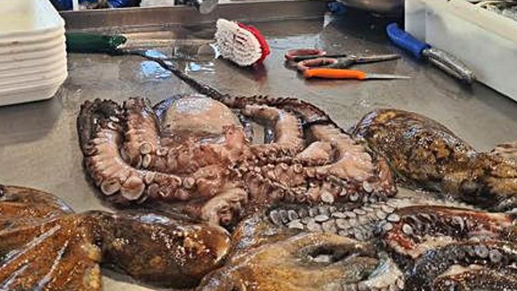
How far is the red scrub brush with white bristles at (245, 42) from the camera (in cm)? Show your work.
Opposite edges: (213, 46), (269, 46)
Physical size ≈ 17.8 cm
Size in the image = 269 - 213 = 56 px
Focal length ≈ 630 px
Depth = focal length · physical size / size in the image = 630 · 17.8 / 56 = 200.2 cm
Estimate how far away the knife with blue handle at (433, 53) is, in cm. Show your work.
Opposite edges: (386, 29), (474, 82)
Physical size ≈ 32.8 cm
Size in the image = √((474 - 386)² + (82 - 29)²) = 103 px
Depth = focal length · physical size / size in the image = 630 · 32.8 / 103 = 200.6 cm
